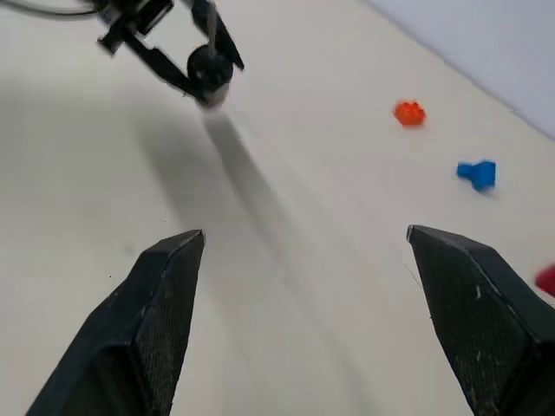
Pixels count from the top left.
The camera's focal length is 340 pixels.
foreground pick, pixel (450, 60) vs pixel (491, 286): Pixel (491, 286).
foreground pick, pixel (448, 74) vs pixel (463, 347): Pixel (463, 347).
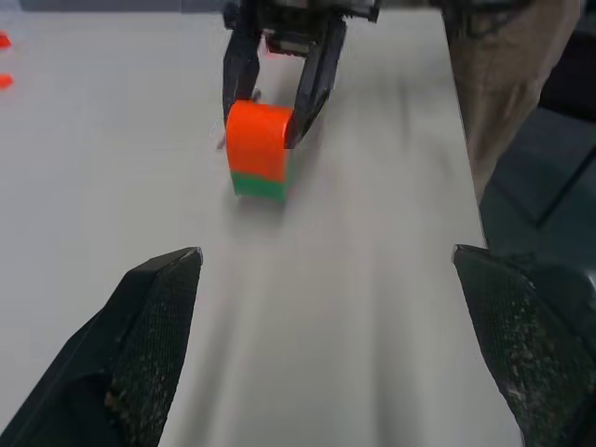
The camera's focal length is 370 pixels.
foreground pick, pixel (439, 51) vs pixel (128, 349): Pixel (128, 349).
foreground pick, pixel (359, 320) vs pixel (180, 317): Pixel (180, 317).
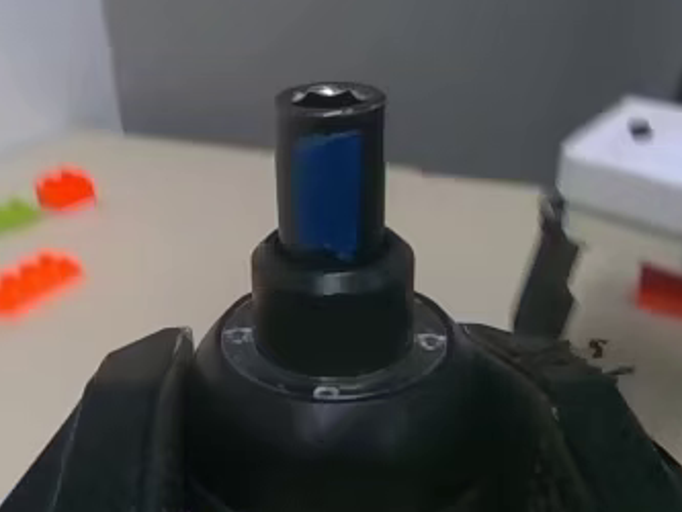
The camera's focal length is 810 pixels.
foreground pick, pixel (52, 148) vs pixel (103, 418): Pixel (103, 418).
